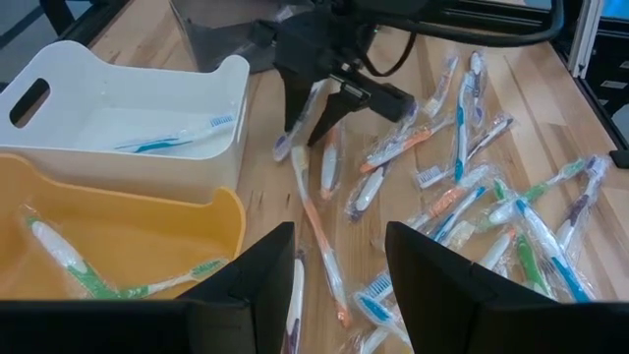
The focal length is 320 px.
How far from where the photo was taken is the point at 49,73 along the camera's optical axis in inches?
11.69

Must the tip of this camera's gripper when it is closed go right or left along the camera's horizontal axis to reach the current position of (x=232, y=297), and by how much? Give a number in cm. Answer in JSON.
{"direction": "left", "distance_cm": 2.5}

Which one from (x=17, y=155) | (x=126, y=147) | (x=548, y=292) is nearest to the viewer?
(x=17, y=155)

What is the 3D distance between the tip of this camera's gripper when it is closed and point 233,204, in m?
0.133

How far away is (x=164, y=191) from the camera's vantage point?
0.262 m

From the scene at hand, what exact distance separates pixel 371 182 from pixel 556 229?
19.7cm

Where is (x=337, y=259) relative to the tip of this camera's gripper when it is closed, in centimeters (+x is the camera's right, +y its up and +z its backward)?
(0.9, -5.2, -17.6)

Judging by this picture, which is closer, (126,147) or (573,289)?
(573,289)

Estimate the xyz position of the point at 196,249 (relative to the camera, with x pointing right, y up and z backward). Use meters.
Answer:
(-0.103, -0.059, -0.272)

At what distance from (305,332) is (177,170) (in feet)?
0.525

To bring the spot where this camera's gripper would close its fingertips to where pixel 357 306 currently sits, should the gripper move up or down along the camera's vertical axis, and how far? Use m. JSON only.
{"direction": "down", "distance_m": 0.084}

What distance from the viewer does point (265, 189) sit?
1.059ft

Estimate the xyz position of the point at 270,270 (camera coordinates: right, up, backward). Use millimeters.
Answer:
(-10, -20, -68)

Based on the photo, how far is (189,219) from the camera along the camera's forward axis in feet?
0.835

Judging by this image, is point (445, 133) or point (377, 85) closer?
point (377, 85)

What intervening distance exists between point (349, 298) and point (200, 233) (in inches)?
5.37

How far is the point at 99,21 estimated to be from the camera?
453 mm

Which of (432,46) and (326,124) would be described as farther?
(432,46)

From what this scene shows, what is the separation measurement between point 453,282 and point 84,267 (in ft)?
0.874

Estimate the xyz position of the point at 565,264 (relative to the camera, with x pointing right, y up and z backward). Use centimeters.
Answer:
(22.6, -7.6, -28.5)

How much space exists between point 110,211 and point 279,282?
247mm

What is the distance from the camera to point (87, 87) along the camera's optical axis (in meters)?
0.335

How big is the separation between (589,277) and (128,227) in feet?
1.393

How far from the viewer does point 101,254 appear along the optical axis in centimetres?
26.3

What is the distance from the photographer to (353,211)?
0.315m

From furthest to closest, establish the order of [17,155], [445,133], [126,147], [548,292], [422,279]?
[445,133]
[126,147]
[548,292]
[17,155]
[422,279]

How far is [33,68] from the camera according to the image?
283 millimetres
